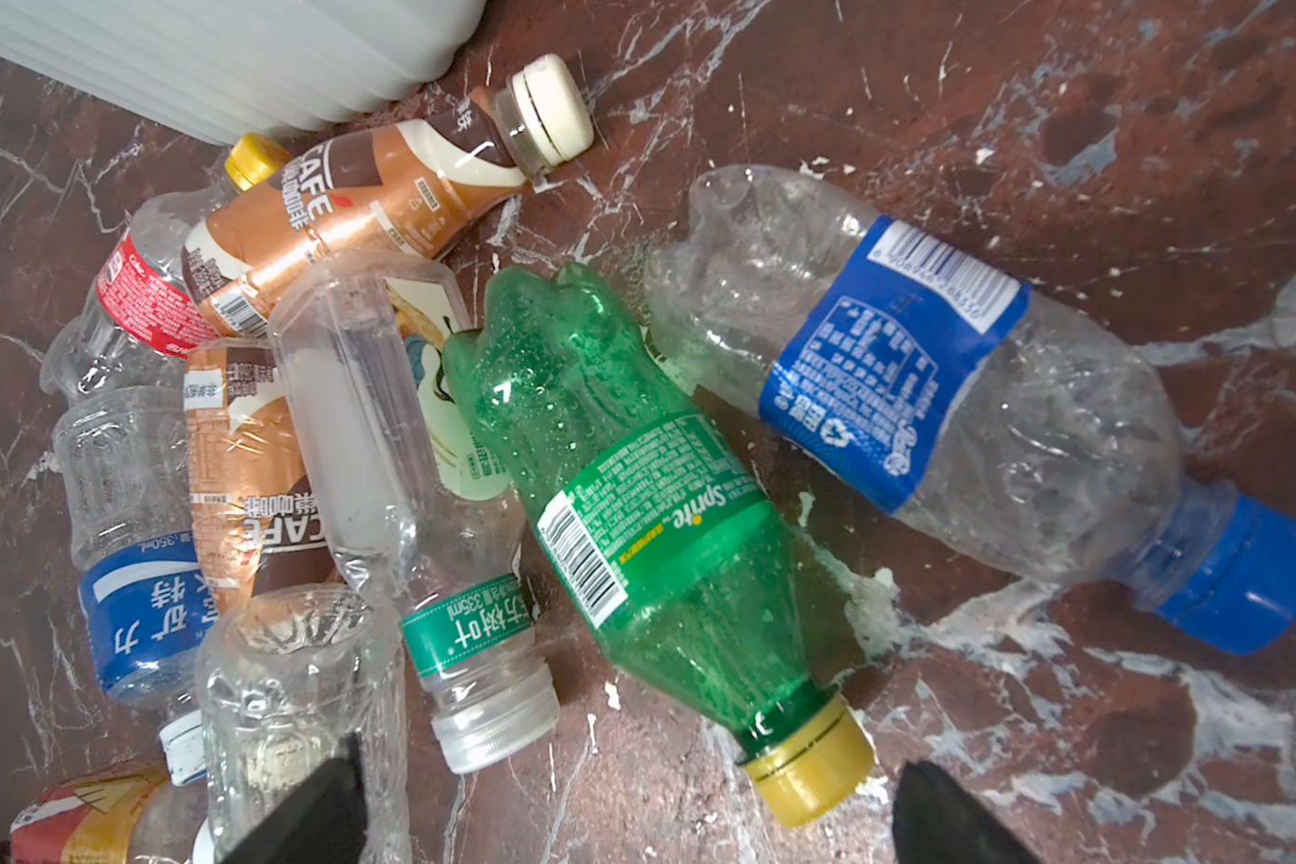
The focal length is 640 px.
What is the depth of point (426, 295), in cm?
22.1
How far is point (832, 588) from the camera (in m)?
0.193
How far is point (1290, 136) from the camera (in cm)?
15.6
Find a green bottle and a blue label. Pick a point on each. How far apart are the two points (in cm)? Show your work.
Green bottle: at (659, 529), depth: about 15.6 cm
Blue label: at (917, 313), depth: about 14.9 cm
Offset in the image plane: about 7.7 cm
Depth offset = 15.6 - 14.9 = 0.7 cm
Distance = sqrt(offset in the image plane^2 + depth offset^2) = sqrt(7.7^2 + 0.7^2) = 7.7 cm
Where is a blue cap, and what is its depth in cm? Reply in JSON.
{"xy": [1249, 592], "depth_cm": 12.8}
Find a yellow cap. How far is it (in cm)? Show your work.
Position in the image: (809, 772)
Edge pixels: (767, 803), (861, 731)
Apparent size = sqrt((861 - 767)^2 + (803 - 731)^2) = 118 px
Physical size: about 2.8 cm
Depth = focal length * physical size / apparent size = 640 * 2.8 / 118 = 15.2 cm
